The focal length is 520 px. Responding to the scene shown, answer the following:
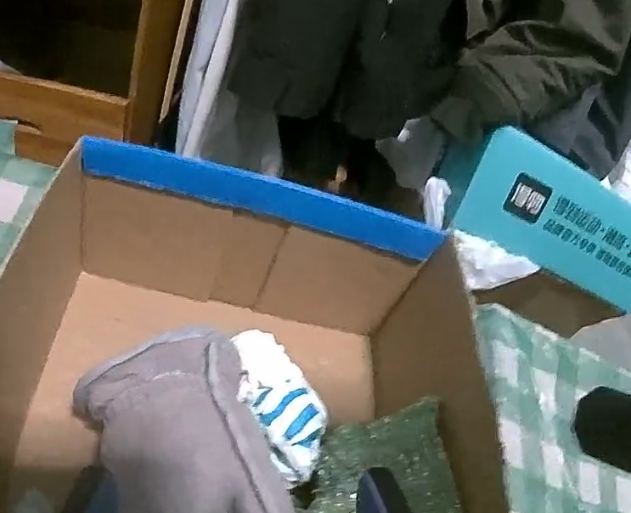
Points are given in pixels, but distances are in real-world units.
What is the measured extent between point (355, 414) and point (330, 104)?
16.16 inches

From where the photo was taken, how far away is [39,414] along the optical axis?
0.834 feet

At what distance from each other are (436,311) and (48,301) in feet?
0.736

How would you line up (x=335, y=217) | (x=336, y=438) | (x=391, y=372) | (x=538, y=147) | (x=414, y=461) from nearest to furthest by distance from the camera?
(x=414, y=461), (x=336, y=438), (x=335, y=217), (x=391, y=372), (x=538, y=147)

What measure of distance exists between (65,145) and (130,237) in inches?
22.54

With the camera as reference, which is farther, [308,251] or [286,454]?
[308,251]

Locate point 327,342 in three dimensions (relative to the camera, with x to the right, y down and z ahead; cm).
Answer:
(0.9, 6.0, 36.4)

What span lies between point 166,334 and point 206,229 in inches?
3.33

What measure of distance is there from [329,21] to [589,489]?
0.524 meters

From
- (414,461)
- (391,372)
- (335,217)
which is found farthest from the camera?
(391,372)

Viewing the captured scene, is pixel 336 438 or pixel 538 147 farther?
pixel 538 147

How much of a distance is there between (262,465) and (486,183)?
0.452 m

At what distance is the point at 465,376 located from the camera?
0.837ft

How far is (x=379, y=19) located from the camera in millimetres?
563

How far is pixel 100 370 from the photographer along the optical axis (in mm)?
221

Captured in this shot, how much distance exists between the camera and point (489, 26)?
602 millimetres

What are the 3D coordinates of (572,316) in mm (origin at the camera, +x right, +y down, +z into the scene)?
(390, 74, 714)

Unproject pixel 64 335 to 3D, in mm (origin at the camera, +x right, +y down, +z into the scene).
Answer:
(-156, 46, 297)

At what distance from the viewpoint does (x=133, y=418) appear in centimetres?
21.3

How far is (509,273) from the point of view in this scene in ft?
2.003

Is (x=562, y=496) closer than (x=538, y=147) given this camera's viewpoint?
Yes

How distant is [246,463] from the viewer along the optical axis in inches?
8.73

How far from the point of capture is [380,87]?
0.592 metres
